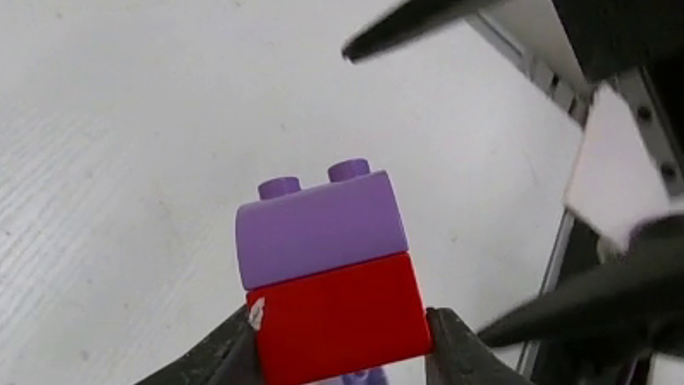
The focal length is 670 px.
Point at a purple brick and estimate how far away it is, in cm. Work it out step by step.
Position in the image: (339, 224)
Edges: (235, 241), (395, 201)
Size in pixels = sqrt((395 - 235)^2 + (241 - 201)^2) = 165 px
True size ≈ 3.1 cm
Depth = focal length * true size / size in pixels = 670 * 3.1 / 165 = 12.6 cm
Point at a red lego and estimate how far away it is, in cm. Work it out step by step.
Position in the image: (351, 318)
Edges: (259, 341), (421, 302)
Size in pixels = sqrt((421 - 259)^2 + (341 - 302)^2) = 167 px
True size ≈ 3.1 cm
Depth = focal length * true size / size in pixels = 670 * 3.1 / 167 = 12.4 cm
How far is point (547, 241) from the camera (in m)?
0.555
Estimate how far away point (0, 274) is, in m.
0.321
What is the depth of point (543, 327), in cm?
18.1
